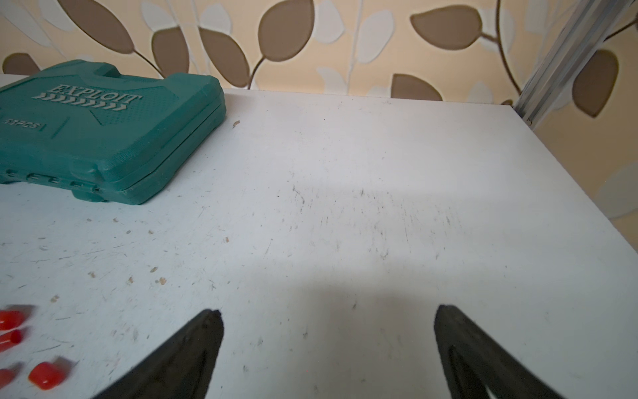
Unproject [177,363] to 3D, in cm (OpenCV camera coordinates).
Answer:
(-5.0, 5.3, 7.6)

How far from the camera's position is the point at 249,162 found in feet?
0.919

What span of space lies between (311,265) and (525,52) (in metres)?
0.478

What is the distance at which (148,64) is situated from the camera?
423 mm

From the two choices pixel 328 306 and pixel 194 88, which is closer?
pixel 328 306

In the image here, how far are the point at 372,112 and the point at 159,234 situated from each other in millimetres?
326

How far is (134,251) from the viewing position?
7.90 inches

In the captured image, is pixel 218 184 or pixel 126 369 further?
pixel 218 184

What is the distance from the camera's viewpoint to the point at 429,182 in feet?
0.868

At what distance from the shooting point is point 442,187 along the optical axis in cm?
26.0

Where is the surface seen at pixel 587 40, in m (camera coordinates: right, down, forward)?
(0.399, -0.219, 0.335)

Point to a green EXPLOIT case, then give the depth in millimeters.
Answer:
(104, 131), 225 millimeters

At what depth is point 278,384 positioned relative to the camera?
0.471 ft

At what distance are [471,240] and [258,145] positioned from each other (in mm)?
268

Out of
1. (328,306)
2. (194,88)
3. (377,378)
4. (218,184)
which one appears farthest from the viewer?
(194,88)

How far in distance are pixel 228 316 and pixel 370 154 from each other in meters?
0.229

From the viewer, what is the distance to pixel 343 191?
25.2 centimetres

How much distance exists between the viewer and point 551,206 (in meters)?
0.244
